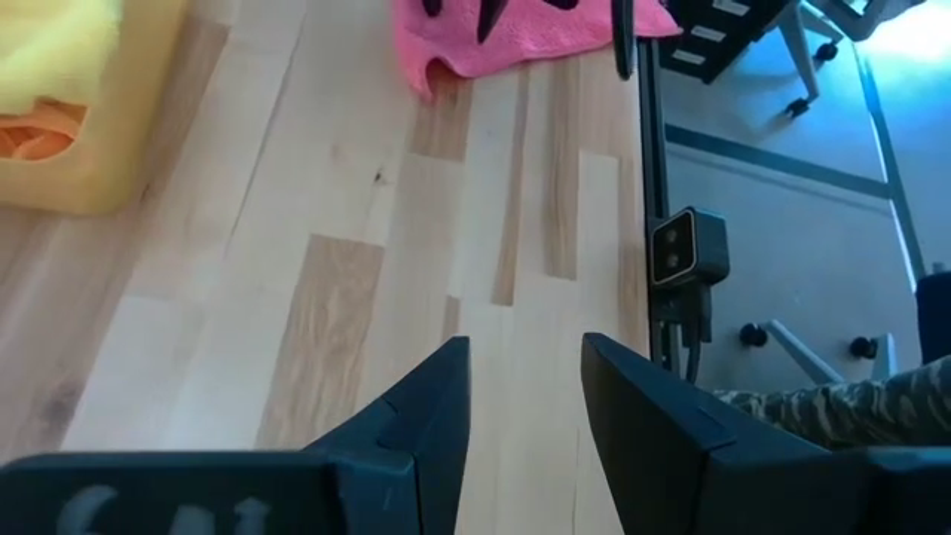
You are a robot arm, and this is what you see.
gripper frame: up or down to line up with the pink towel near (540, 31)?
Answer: In the gripper's own frame, the vertical direction toward the pink towel near (540, 31) is up.
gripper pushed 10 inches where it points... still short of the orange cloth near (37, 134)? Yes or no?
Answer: no
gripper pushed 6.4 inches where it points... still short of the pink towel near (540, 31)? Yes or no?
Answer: yes
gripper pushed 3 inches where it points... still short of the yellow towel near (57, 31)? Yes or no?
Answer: yes
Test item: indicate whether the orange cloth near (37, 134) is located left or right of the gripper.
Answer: Going by the photo, left.
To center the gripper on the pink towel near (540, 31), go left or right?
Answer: Hmm, right.
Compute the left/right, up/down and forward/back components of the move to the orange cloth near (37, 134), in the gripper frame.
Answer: Move the gripper 21.8 centimeters to the left, 4.0 centimeters up and 13.5 centimeters forward.
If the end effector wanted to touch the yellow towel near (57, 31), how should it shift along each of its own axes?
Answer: In the end effector's frame, the offset from the fingertips to the yellow towel near (57, 31) is 20.4 centimeters to the left, 8.4 centimeters up and 14.6 centimeters forward.
